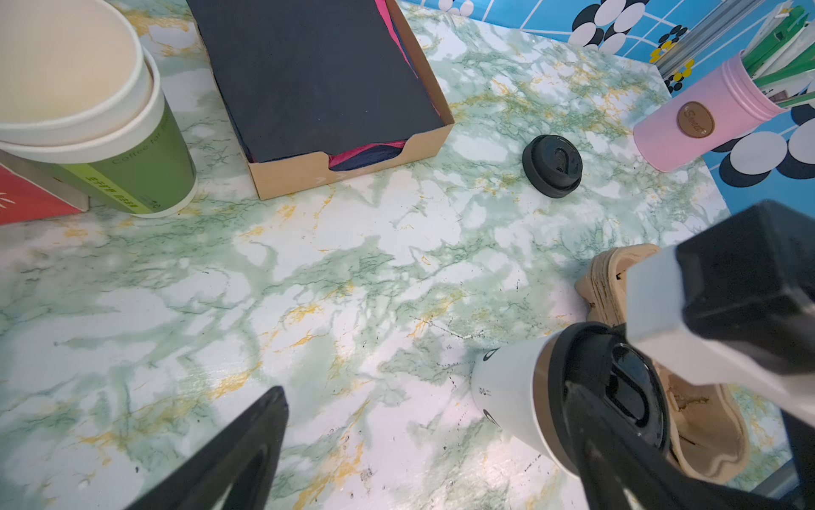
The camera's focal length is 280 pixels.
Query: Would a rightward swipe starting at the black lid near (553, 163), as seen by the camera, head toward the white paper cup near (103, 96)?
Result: No
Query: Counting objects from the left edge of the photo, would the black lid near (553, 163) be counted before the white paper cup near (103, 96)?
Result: No
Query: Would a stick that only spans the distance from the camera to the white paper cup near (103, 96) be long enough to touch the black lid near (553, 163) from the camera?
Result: No
